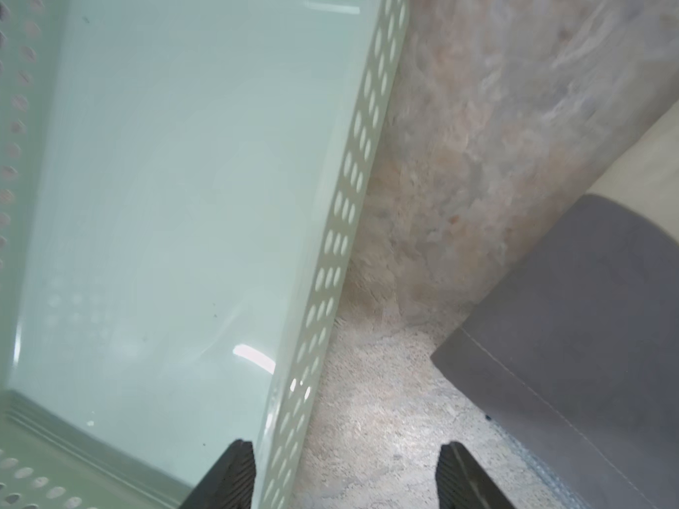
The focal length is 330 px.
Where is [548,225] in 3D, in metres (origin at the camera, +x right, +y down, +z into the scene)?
(0.104, -0.013, 0.162)

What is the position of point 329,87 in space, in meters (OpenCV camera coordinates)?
(-0.005, -0.087, 0.188)

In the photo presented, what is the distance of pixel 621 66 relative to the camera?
0.155 meters

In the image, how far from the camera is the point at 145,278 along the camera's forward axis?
0.726 feet

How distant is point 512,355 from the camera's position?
131 mm

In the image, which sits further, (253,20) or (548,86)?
(253,20)

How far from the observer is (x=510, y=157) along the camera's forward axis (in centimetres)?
16.8

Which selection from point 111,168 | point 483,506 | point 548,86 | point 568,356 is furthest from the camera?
point 111,168

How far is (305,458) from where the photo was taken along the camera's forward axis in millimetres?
194

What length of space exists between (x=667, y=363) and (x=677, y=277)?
29 mm

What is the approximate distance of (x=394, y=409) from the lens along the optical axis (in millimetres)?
181

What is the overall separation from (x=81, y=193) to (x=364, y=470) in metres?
0.251

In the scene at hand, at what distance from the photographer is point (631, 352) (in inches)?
4.67

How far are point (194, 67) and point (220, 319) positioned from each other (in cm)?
14.6

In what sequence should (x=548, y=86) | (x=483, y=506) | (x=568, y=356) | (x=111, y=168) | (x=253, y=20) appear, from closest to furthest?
(x=483, y=506) → (x=568, y=356) → (x=548, y=86) → (x=253, y=20) → (x=111, y=168)

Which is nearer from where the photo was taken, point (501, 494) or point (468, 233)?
point (501, 494)

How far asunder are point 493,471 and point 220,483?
0.153 m

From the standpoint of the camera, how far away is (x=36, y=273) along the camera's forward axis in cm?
24.9

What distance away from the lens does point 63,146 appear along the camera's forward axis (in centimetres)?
24.0

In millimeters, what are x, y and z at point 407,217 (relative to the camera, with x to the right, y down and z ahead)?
(37, -19, 181)

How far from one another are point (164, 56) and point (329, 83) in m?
0.112

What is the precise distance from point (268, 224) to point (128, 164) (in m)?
0.109

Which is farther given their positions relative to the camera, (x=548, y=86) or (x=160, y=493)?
(x=160, y=493)
